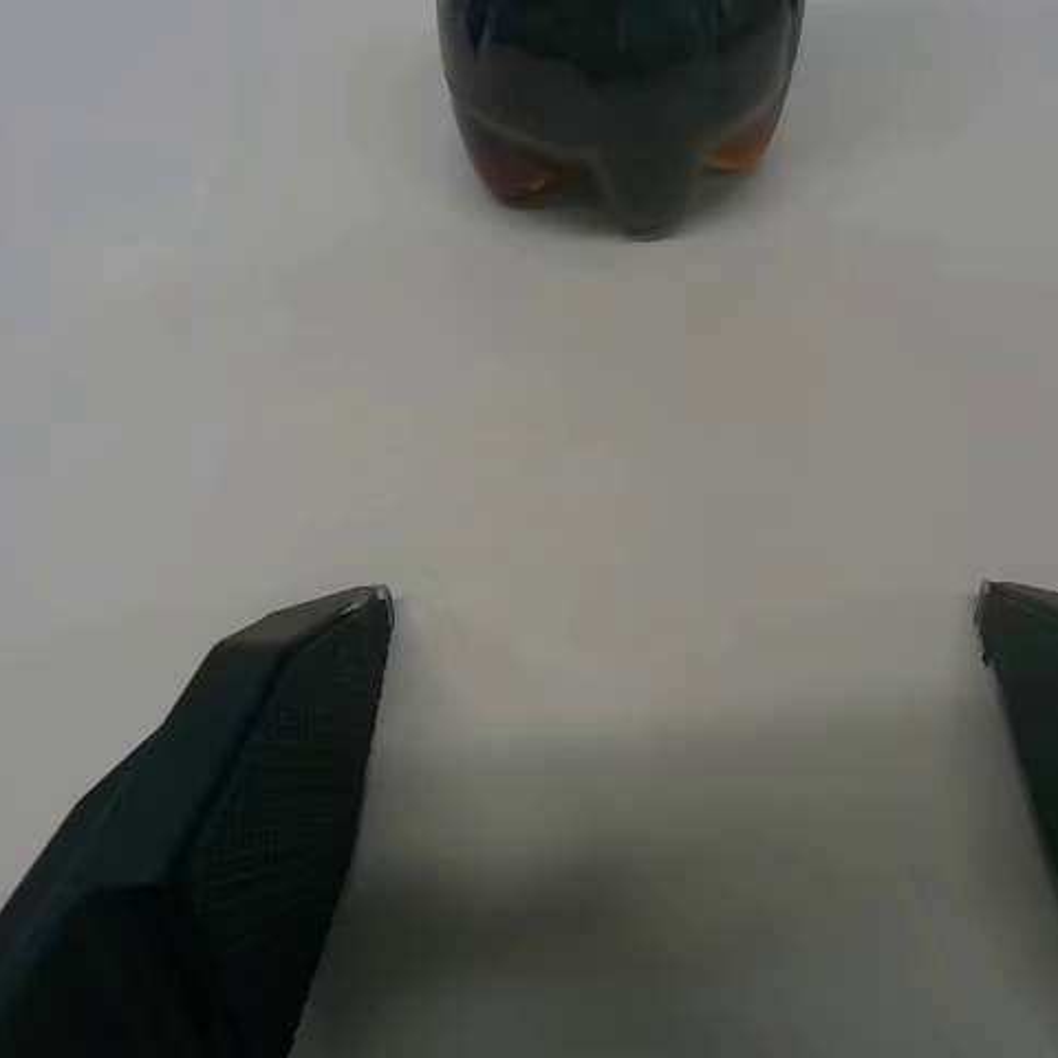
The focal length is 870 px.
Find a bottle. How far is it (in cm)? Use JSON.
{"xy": [618, 98], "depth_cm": 10.5}
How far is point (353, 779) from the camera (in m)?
0.085
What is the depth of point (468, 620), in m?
0.103
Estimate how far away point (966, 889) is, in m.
0.088
